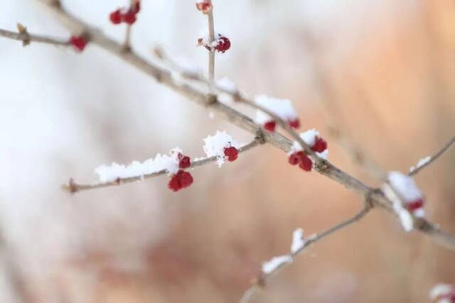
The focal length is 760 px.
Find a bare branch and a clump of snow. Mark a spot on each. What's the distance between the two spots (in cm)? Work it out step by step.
Bare branch: pixel (130, 179), depth ≈ 30.5 cm
Clump of snow: pixel (140, 167), depth ≈ 32.0 cm
Offset across the image ≈ 0.5 cm
Depth offset = 32.0 - 30.5 = 1.5 cm
Distance = sqrt(offset across the image^2 + depth offset^2) = sqrt(0.5^2 + 1.5^2) = 1.6 cm
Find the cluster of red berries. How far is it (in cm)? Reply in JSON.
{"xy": [304, 157], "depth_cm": 31.9}
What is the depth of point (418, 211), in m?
0.283
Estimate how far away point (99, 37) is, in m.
0.280
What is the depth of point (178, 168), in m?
0.326
